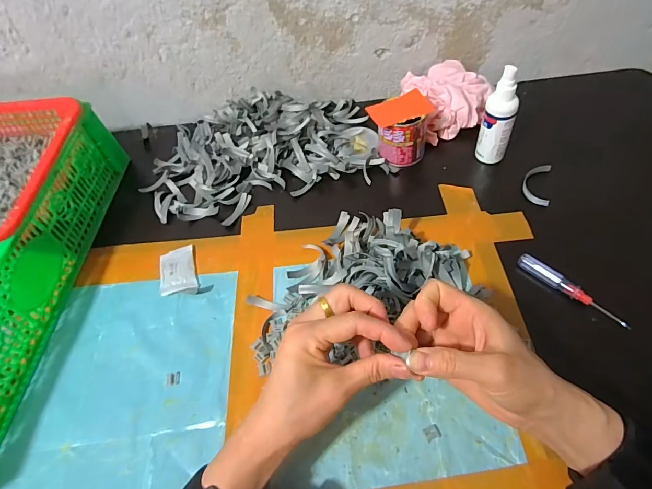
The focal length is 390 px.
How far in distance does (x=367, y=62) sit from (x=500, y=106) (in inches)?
9.18

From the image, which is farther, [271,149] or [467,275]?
[271,149]

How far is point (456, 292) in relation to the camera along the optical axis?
289 mm

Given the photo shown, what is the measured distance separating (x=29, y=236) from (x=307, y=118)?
0.361 m

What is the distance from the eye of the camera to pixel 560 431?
0.848 feet

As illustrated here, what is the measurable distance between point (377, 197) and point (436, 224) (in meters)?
0.119

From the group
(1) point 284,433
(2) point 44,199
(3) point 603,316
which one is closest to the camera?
(1) point 284,433

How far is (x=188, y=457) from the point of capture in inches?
13.99

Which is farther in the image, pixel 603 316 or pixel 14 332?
pixel 14 332

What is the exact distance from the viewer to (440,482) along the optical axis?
12.35 inches

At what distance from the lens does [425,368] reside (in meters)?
0.268

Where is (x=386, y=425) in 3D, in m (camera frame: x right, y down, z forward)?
(0.056, 0.164, 0.345)

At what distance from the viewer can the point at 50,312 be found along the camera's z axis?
0.469 meters

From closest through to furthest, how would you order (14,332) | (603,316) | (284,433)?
(284,433)
(603,316)
(14,332)

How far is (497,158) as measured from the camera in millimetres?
508

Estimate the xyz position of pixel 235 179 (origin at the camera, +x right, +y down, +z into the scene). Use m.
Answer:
(-0.124, -0.091, 0.557)

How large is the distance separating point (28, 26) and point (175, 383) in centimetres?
51.0

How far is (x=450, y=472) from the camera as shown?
1.039 feet

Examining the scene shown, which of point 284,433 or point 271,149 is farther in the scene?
point 271,149

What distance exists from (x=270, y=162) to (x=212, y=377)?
11.65 inches

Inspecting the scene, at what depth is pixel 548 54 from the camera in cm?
58.3

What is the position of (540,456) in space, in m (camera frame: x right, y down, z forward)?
(0.183, 0.180, 0.310)

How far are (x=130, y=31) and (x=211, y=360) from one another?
46.2 cm
